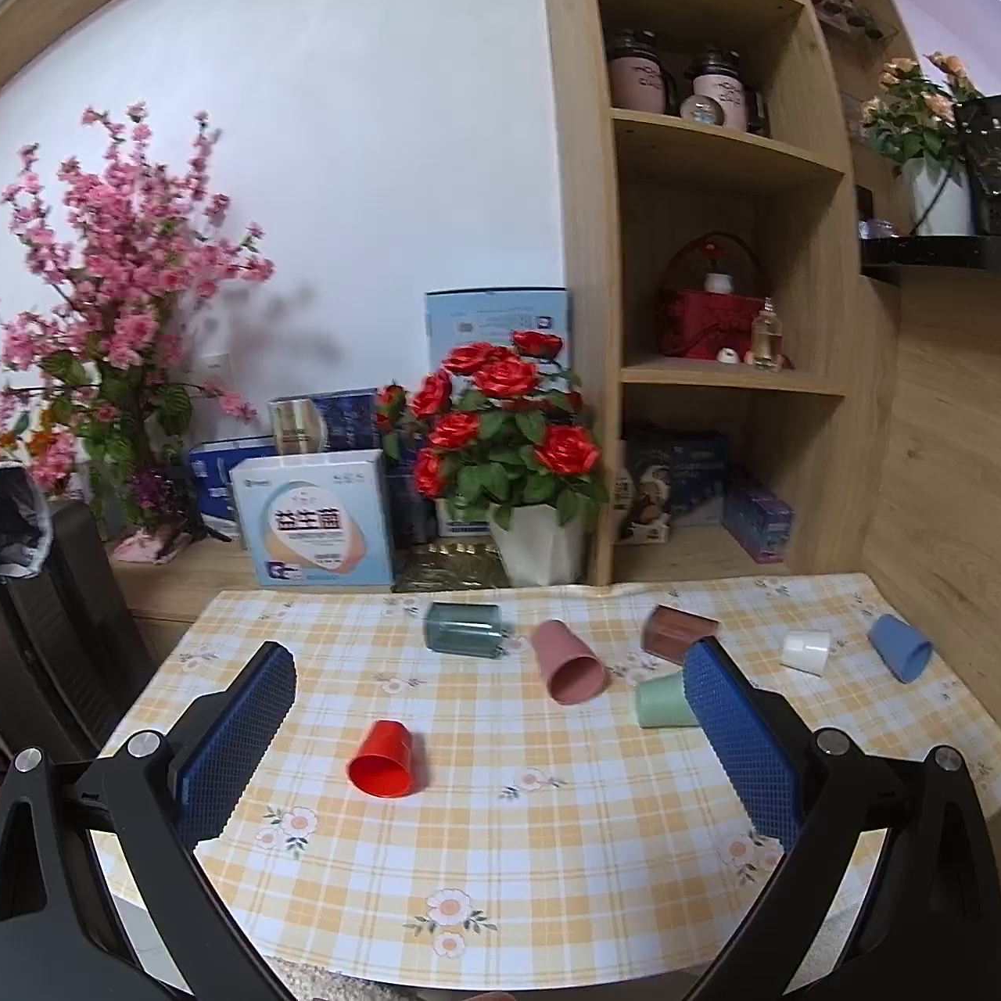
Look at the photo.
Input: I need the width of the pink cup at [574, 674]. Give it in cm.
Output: About 6.4 cm.
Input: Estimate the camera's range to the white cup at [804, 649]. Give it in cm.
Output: About 51.3 cm.
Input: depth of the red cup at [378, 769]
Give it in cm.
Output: About 42.7 cm.
